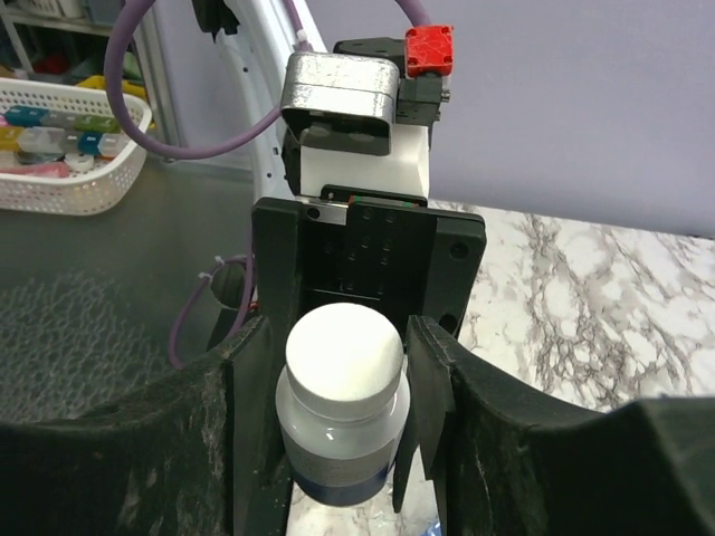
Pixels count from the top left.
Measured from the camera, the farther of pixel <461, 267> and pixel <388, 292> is pixel <388, 292>.
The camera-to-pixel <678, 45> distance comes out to 24.1 in.
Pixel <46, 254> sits 23.4 in from the camera.
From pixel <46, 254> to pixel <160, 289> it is 6.8 in.
